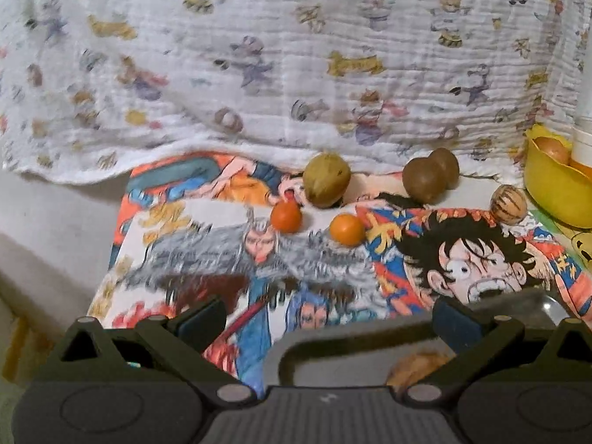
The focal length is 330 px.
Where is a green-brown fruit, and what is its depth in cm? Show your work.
Position in the image: (327, 179)
Opposite edges: (304, 169), (346, 190)
Apparent size = √((346 - 304)² + (190 - 169)²) = 47 px
True size ≈ 5.4 cm
Distance = focal length · true size / apparent size = 330 · 5.4 / 47 = 37.9 cm
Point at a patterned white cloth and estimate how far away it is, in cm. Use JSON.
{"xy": [283, 47], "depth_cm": 33.7}
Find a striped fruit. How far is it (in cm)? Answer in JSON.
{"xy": [508, 205], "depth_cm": 38.1}
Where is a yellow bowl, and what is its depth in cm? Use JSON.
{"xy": [563, 196], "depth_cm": 38.8}
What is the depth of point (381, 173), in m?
0.457
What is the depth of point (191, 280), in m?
0.259
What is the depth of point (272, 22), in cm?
31.6
